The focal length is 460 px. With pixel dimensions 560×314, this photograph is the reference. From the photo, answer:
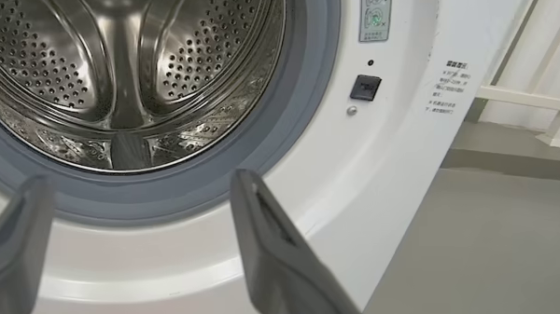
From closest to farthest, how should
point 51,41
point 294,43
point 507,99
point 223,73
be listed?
point 294,43
point 51,41
point 223,73
point 507,99

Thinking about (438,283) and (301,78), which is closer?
(301,78)

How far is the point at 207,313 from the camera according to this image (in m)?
0.480

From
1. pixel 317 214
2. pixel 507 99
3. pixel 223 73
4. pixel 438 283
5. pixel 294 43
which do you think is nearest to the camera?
pixel 294 43

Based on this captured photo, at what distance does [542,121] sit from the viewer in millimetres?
1654

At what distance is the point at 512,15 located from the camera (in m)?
0.401

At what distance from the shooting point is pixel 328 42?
15.05 inches

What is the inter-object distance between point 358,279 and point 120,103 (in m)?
0.432

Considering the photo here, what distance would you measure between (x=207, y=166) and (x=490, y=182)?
4.207 feet

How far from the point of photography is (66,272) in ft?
1.362

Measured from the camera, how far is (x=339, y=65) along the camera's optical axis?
1.318 ft

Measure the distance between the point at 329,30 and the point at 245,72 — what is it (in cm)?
36.3

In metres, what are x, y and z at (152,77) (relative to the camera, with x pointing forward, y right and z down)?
(0.704, -0.199, -0.125)

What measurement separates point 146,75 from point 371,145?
0.399 m

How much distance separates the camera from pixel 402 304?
3.063 feet

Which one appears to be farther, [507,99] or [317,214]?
[507,99]

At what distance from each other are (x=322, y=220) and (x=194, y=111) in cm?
36.2

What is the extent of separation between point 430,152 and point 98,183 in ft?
1.005

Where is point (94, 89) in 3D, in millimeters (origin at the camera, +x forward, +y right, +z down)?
(679, -289, -103)

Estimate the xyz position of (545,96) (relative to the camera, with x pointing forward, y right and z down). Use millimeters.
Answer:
(1551, 764, -186)

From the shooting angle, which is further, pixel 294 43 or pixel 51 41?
pixel 51 41

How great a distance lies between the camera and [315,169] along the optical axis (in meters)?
0.449

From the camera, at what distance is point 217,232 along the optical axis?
45.5 centimetres
